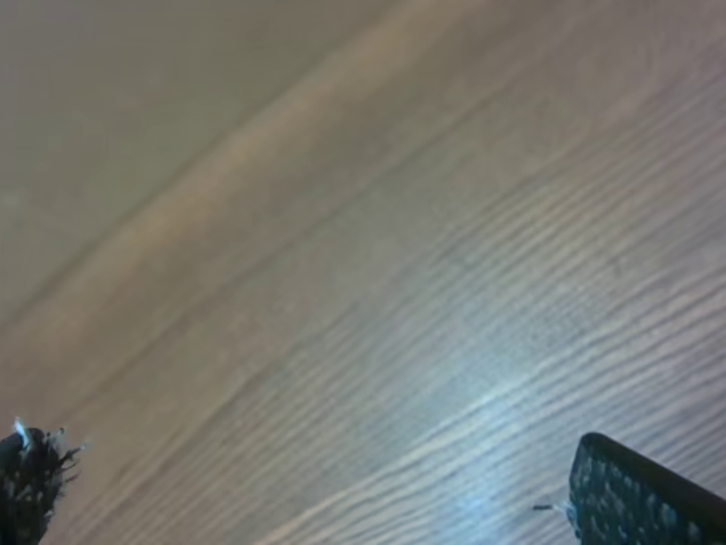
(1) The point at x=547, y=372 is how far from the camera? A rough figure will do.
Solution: I'd estimate 37 cm.
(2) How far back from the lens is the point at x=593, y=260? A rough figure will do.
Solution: About 38 cm from the camera.
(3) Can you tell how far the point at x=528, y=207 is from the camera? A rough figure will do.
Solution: Its depth is about 41 cm.
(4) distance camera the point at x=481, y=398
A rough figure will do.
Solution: Roughly 37 cm from the viewpoint.
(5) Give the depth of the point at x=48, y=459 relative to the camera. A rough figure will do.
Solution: 9 cm from the camera.
